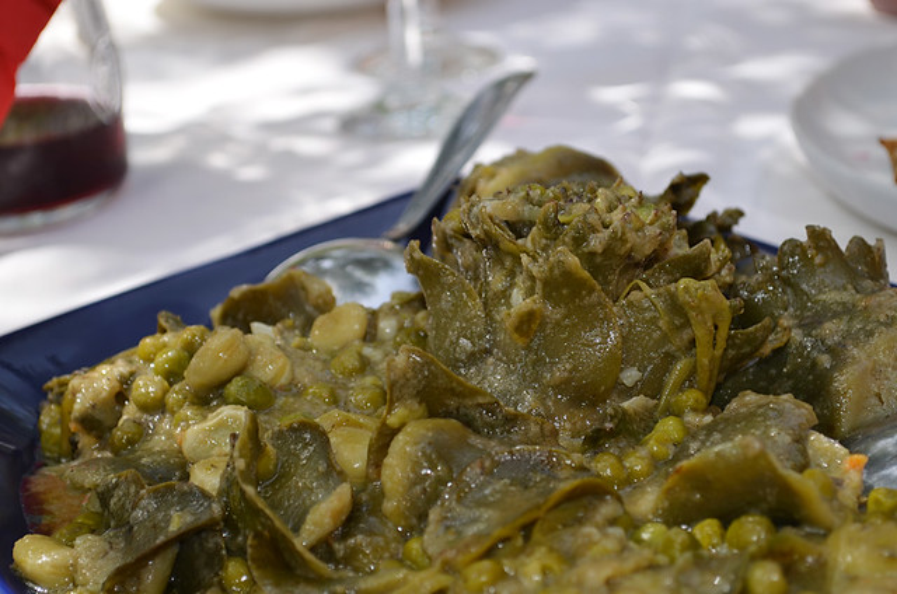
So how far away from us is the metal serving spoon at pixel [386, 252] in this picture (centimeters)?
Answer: 58.7 centimeters.
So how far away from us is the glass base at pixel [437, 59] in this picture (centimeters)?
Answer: 86.1 centimeters.
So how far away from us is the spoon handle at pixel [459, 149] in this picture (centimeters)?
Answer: 63.4 centimeters.
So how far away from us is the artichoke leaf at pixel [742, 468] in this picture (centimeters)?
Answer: 41.1 centimeters.
